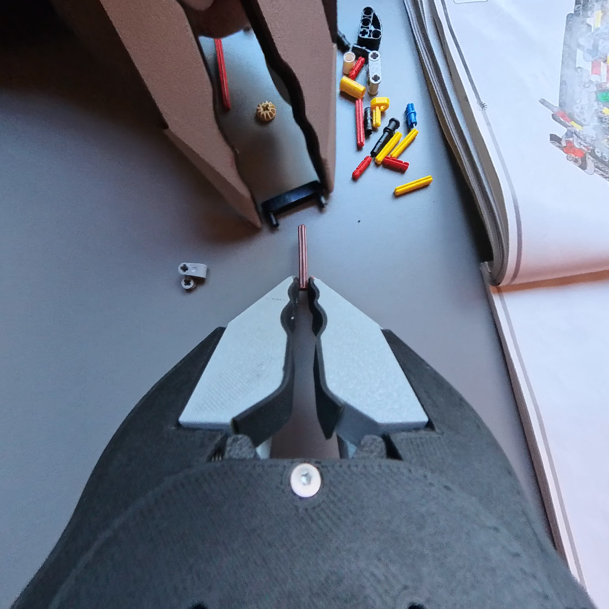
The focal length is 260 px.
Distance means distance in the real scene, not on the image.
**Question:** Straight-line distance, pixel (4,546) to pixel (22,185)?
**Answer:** roughly 8.7 inches

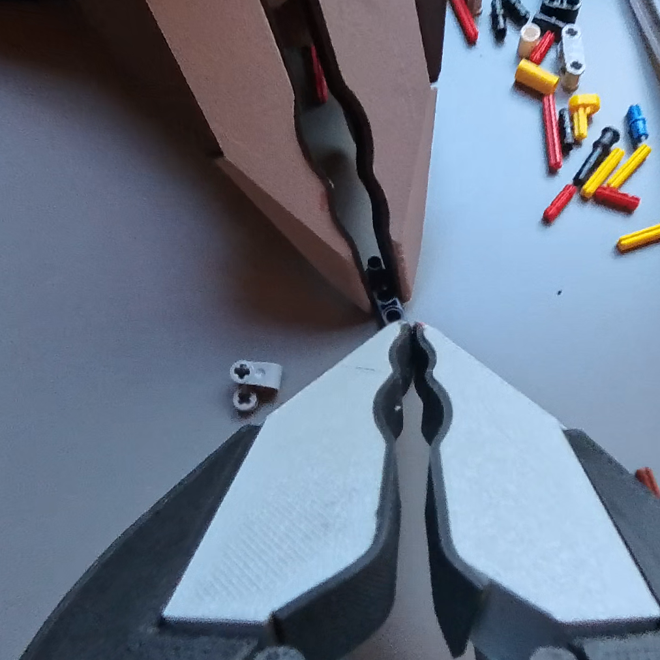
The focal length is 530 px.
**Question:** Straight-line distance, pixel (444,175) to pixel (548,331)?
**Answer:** roughly 2.8 inches

